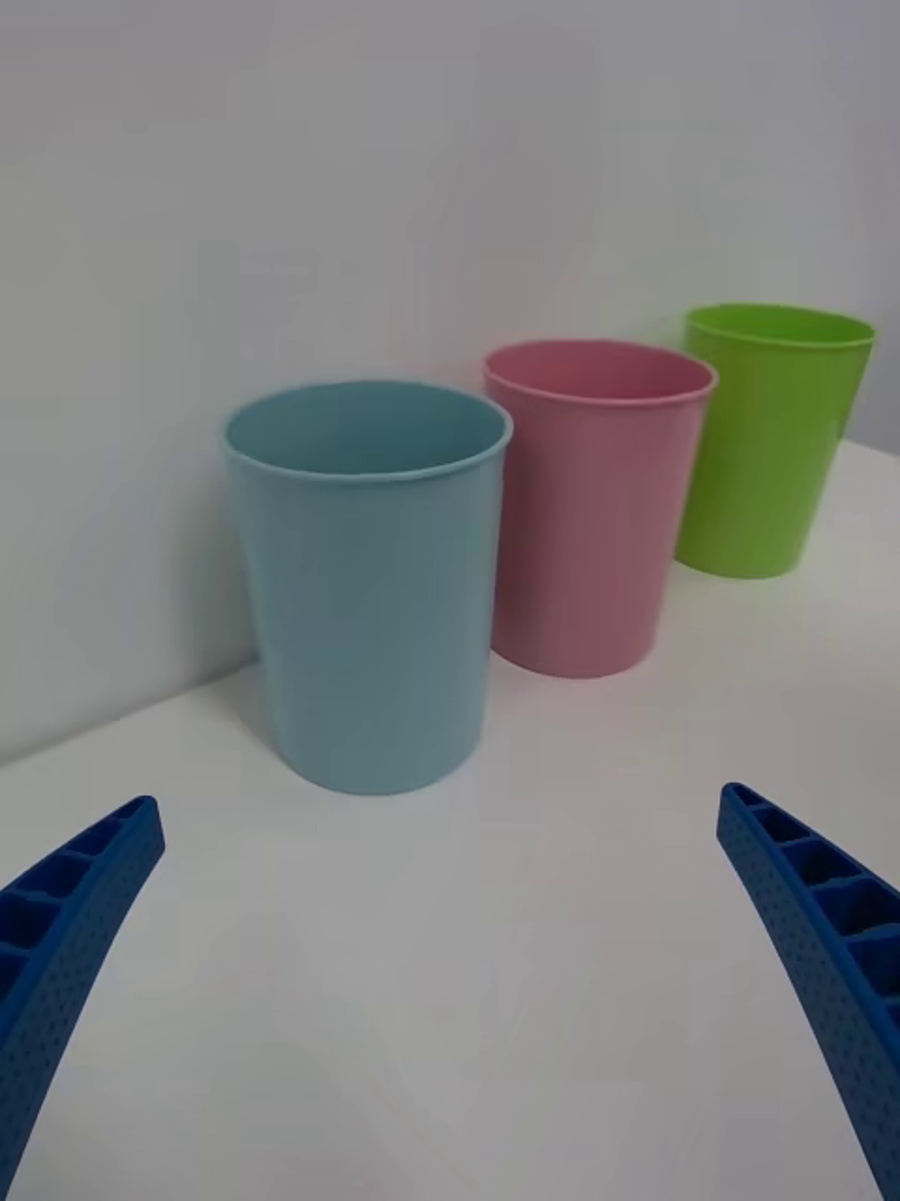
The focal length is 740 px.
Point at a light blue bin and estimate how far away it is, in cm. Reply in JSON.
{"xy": [370, 601], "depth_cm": 39.6}
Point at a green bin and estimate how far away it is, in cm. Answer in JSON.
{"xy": [765, 441], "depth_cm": 64.0}
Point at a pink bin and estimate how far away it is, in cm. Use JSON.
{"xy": [585, 516], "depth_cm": 50.5}
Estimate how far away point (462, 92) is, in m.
0.483
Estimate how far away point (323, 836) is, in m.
0.453
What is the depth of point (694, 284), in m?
0.706
